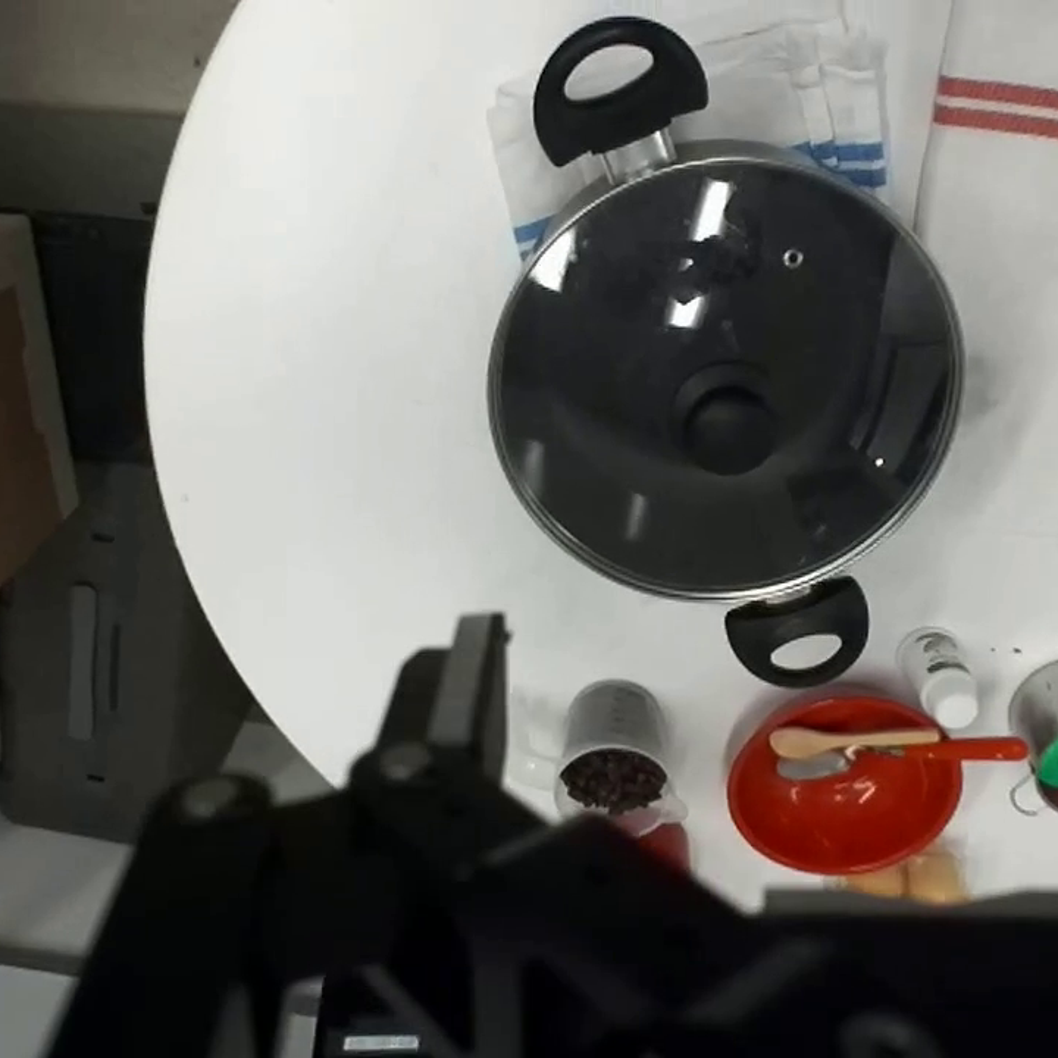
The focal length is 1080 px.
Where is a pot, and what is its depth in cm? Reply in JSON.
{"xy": [669, 93], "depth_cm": 50.9}
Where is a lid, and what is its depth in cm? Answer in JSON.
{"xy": [637, 485], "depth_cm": 60.3}
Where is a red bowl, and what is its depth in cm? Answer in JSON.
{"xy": [829, 825], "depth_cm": 83.0}
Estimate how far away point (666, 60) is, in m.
0.501
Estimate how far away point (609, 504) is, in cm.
61.0
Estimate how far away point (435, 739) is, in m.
0.121
